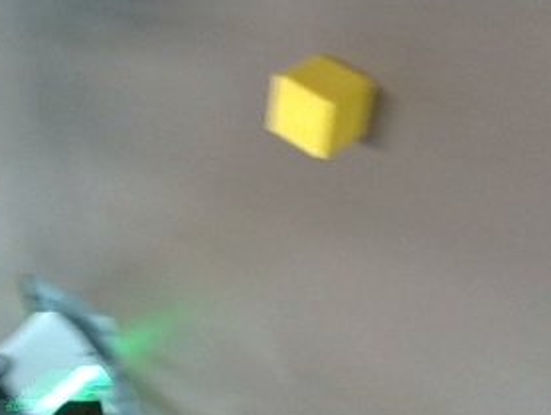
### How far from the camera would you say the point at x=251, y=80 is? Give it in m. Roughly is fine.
approx. 0.63 meters

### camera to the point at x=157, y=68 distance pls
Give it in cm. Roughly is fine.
approx. 70 centimeters

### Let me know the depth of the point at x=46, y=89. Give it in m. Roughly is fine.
approx. 0.86 meters

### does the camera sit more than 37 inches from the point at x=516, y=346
no

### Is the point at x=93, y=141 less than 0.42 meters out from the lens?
no

